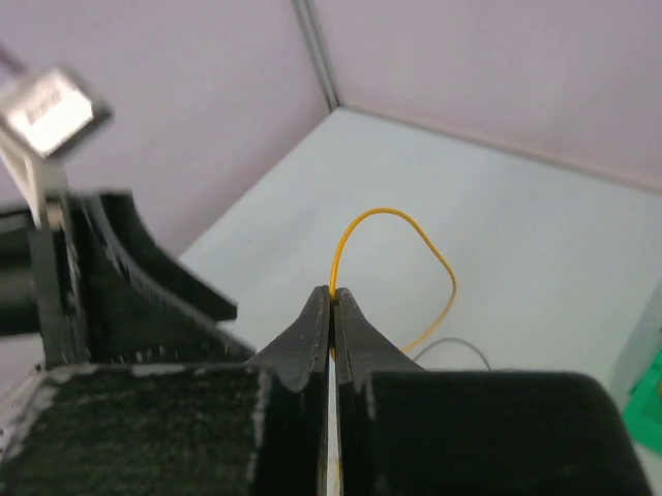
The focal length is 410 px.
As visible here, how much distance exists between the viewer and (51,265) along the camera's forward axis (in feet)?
0.576

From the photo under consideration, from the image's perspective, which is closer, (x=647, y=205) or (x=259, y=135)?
(x=647, y=205)

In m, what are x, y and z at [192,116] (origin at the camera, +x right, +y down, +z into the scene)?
(-0.262, -0.247, 0.738)

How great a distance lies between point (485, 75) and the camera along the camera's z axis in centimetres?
64.9

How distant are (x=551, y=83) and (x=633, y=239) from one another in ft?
0.817

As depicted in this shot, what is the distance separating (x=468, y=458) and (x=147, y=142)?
2.544ft

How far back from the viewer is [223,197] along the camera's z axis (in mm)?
861

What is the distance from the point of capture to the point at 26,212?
0.646 ft

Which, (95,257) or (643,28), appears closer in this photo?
(95,257)

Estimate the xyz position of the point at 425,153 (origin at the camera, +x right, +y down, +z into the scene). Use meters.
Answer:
(0.168, -0.182, 0.756)

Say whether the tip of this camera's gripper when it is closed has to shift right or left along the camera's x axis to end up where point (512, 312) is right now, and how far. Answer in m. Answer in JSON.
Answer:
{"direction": "right", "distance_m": 0.232}

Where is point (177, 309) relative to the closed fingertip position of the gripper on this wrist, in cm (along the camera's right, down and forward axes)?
(-8.1, 1.4, 6.0)

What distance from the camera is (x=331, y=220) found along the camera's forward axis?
0.718 m

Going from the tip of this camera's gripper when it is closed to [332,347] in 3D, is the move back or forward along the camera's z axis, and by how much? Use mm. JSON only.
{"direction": "back", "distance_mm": 51}

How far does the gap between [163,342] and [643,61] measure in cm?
61.1

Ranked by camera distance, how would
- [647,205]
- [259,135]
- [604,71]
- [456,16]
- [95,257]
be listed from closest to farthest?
1. [95,257]
2. [604,71]
3. [647,205]
4. [456,16]
5. [259,135]

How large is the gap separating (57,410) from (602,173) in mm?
745

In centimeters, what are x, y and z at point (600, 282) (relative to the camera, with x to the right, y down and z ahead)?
(34.2, 4.1, 51.8)

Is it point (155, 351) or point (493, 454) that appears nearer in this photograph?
point (493, 454)

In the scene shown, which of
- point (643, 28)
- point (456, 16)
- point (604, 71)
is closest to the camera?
point (643, 28)

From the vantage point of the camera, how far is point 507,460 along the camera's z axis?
30 mm

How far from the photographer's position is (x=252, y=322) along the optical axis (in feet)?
2.080

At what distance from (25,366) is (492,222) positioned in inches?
32.43

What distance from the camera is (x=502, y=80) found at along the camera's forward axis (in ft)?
2.080

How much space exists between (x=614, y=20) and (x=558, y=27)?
6.5 centimetres

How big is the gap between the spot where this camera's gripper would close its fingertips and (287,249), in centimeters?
56.5

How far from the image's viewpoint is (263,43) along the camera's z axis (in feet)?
2.552
